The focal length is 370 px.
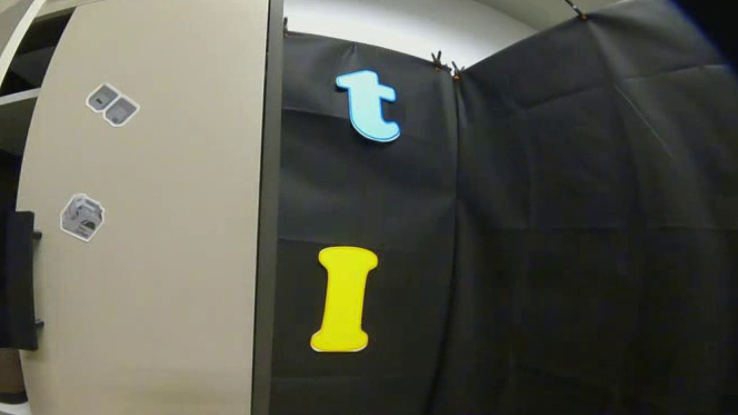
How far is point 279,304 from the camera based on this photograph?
0.844m

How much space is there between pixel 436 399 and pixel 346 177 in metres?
0.801

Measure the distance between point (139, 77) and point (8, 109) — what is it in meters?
0.232

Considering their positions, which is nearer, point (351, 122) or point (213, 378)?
point (213, 378)

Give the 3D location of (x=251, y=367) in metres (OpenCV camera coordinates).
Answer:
(-0.099, 0.161, 0.273)

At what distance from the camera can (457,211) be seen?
3.574ft

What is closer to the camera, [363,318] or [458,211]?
[363,318]

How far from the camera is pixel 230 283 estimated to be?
0.920 ft

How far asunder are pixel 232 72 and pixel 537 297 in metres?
0.832

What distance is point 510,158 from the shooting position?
3.149 feet

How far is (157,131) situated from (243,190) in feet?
0.350

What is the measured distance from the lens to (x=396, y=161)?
40.83 inches

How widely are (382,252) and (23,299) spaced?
85.5 cm

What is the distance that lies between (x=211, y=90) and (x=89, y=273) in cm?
22.8

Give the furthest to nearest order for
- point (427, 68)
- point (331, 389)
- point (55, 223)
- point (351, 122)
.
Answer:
point (427, 68)
point (351, 122)
point (331, 389)
point (55, 223)

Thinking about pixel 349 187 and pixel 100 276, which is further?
pixel 349 187

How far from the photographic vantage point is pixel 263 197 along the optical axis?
11.79 inches

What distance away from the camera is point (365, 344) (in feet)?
2.993

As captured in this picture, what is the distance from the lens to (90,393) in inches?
8.45

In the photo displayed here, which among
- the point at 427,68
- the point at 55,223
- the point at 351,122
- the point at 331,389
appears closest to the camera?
the point at 55,223

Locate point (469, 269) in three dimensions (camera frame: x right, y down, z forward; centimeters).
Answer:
(30.4, 19.0, 100.9)

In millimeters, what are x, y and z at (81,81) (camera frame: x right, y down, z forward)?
(-277, -172, 262)

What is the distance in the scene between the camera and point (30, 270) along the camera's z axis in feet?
0.635
